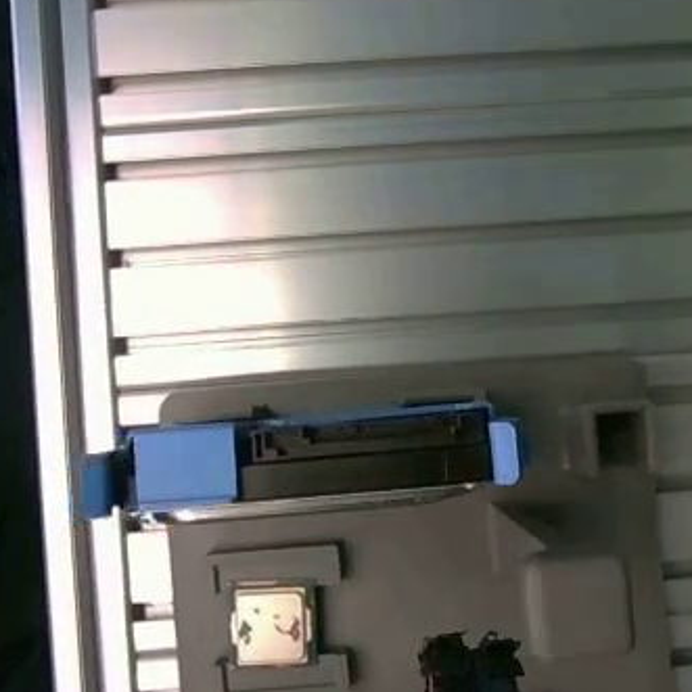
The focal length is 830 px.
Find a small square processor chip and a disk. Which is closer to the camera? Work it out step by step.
Small square processor chip: at (272, 628), depth: about 35.0 cm
Disk: at (306, 460), depth: about 21.8 cm
Depths: 21.8 < 35.0
Closer to the camera: disk
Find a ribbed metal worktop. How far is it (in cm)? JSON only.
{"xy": [471, 120], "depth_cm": 37.9}
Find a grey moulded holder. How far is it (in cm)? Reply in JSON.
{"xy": [575, 561], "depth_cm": 23.1}
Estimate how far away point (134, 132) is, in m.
0.374
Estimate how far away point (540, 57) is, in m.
0.381
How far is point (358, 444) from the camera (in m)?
0.218
